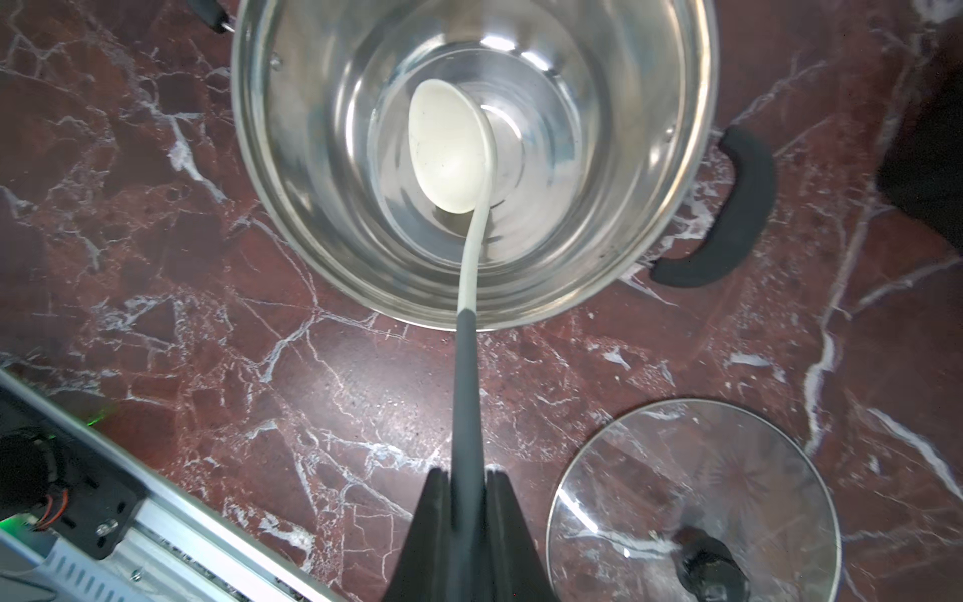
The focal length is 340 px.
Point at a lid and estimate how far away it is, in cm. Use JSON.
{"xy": [690, 462], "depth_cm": 29.5}
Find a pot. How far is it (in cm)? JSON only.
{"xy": [590, 80], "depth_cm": 25.9}
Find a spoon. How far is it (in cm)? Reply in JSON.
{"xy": [449, 128], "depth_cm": 20.9}
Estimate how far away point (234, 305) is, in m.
0.310
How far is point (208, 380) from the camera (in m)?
0.313
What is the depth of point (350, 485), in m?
0.308
